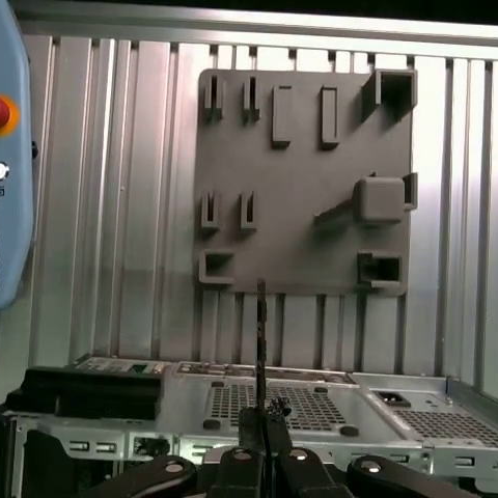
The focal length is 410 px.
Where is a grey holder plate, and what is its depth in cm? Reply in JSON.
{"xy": [306, 182], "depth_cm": 39.8}
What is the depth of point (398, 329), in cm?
40.2
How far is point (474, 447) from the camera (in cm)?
23.2
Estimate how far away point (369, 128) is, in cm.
40.1
